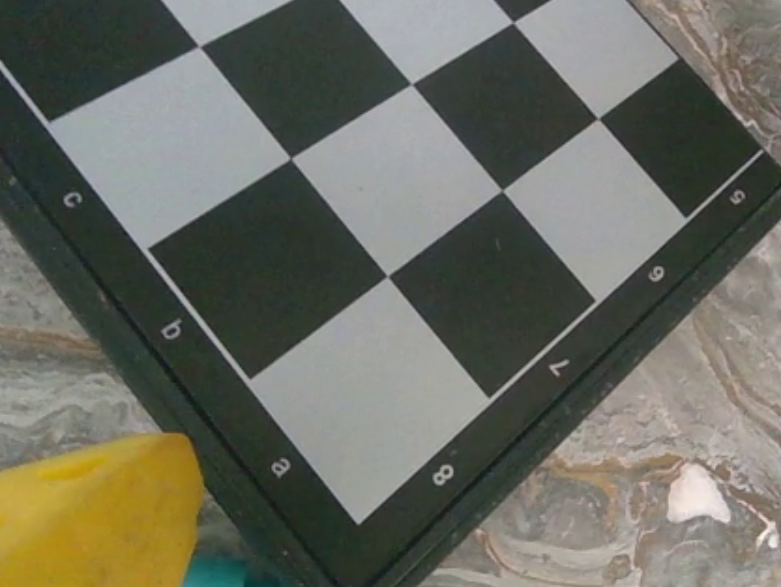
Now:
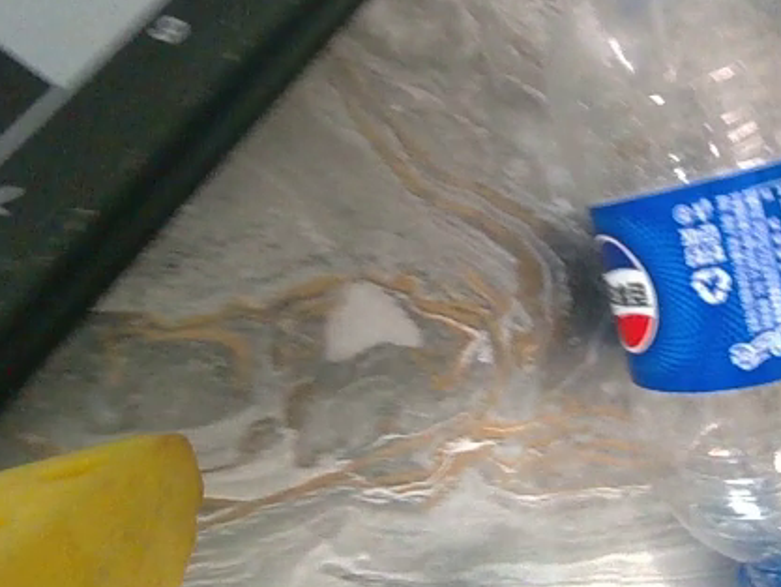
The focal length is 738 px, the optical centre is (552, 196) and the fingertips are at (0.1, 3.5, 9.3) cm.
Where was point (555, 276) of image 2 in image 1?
out of view
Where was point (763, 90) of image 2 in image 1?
out of view
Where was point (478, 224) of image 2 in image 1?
[775, 436]
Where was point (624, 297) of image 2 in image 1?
out of view
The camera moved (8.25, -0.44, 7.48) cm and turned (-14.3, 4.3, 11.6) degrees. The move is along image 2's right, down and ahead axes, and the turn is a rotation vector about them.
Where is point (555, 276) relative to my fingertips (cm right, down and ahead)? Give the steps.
In image 1: out of view, so can't triangulate
Estimated depth: about 18.9 cm
Right of the camera = (x - centre x) * depth / focal length = (555 - 552) * 18.9 / 738 = 0.1 cm
Down from the camera = (y - centre y) * depth / focal length = (276 - 196) * 18.9 / 738 = 2.0 cm
Offset = (right, down, depth) - fingertips = (0.1, 2.0, 18.9) - (0.1, 3.5, 9.3) = (0.0, -1.5, 9.6) cm
Between the fingers? no
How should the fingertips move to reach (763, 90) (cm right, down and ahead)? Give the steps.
In image 1: out of view, so can't triangulate
Estimated depth: about 14.8 cm
Right of the camera = (x - centre x) * depth / focal length = (763 - 552) * 14.8 / 738 = 4.2 cm
Down from the camera = (y - centre y) * depth / focal length = (90 - 196) * 14.8 / 738 = -2.1 cm
Offset = (right, down, depth) - fingertips = (4.2, -2.1, 14.8) - (0.1, 3.5, 9.3) = (4.1, -5.6, 5.5) cm
Between the fingers? no
